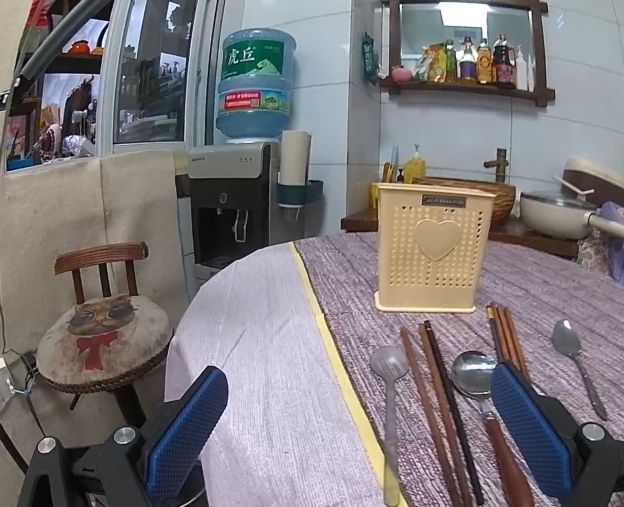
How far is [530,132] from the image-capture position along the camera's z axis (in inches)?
43.10

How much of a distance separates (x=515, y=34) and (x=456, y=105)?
47.7cm

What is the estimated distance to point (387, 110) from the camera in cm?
136.2

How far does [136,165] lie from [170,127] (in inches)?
9.63

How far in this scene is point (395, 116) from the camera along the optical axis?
1353 mm

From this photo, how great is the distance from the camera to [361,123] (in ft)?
3.871

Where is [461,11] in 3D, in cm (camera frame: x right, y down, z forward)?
(62.6, -112.9, 107.3)

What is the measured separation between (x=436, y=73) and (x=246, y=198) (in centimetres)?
93.2

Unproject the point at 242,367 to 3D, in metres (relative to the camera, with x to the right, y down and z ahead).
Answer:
(-0.067, 0.105, 0.287)

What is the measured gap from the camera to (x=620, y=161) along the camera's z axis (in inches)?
35.84

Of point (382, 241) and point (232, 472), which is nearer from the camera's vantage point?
point (232, 472)

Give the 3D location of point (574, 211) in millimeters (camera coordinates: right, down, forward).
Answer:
(764, -139, 731)

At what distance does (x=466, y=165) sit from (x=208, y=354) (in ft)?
4.318

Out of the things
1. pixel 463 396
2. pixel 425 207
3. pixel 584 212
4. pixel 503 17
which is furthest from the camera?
pixel 503 17

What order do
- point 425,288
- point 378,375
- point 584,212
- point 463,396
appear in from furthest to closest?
point 584,212
point 425,288
point 378,375
point 463,396

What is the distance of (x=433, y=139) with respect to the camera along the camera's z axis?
4.275 ft

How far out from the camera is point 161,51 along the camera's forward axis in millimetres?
946

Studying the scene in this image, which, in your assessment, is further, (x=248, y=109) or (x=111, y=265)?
(x=248, y=109)

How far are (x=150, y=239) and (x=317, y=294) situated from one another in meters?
0.750

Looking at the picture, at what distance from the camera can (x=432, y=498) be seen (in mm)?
141

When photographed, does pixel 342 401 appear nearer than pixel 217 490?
No

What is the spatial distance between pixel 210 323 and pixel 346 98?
0.942 m

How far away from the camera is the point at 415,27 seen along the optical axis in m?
1.199
